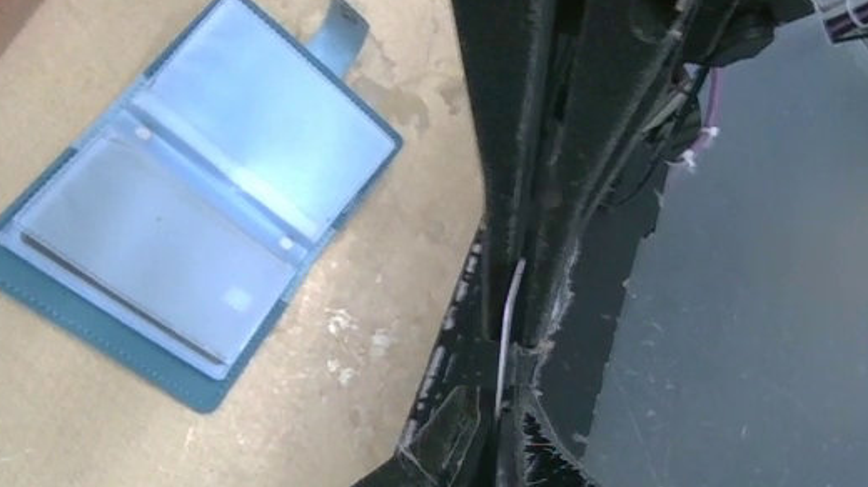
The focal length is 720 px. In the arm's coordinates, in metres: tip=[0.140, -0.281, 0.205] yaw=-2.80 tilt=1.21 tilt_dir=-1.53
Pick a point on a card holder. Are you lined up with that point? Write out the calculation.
Card holder: pixel (156, 247)
Spot straight below the gripper: (214, 440)
Error right in the picture ≈ -0.035 m
Error up in the picture ≈ 0.073 m
Picture right, in the arm's axes = (cos(yaw), sin(yaw)) = (cos(-2.80), sin(-2.80)) = (-0.942, -0.335)
Picture up, in the arm's axes = (-sin(yaw), cos(yaw)) = (0.335, -0.942)
Move = error right × picture right + error up × picture up = -0.035 × (-0.942, -0.335) + 0.073 × (0.335, -0.942) = (0.057, -0.057) m
Target = tip + move = (0.140, -0.281) + (0.057, -0.057) = (0.197, -0.338) m
Distance to move = √(0.057² + (-0.057)²) = 0.081 m
Lined up (within 0.02 m)? 0.081 ≥ 0.02, so no
